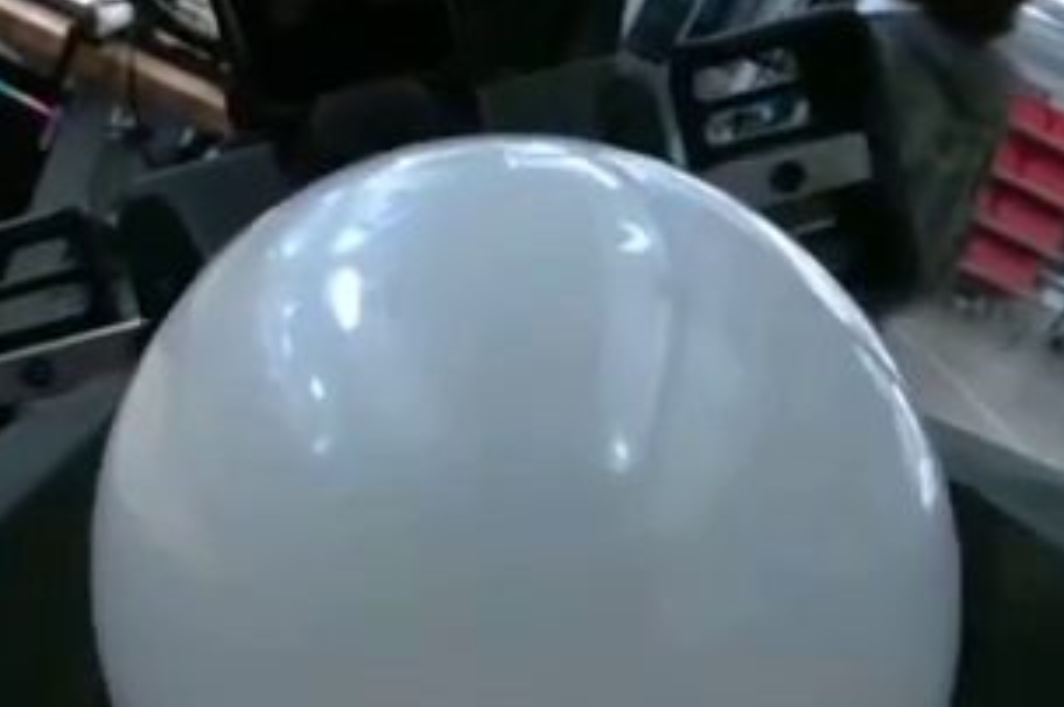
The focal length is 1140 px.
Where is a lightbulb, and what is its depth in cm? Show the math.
Position in the image: (523, 533)
Edges: (99, 495), (943, 495)
Size in the image = 943 − 99 = 844 px
Actual size ≈ 5.9 cm
Distance from the camera = focal length × actual size ÷ size in the image = 1140 × 5.9 ÷ 844 = 8.0 cm
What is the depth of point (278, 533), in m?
0.075
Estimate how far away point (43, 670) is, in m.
0.080
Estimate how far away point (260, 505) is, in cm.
7.6
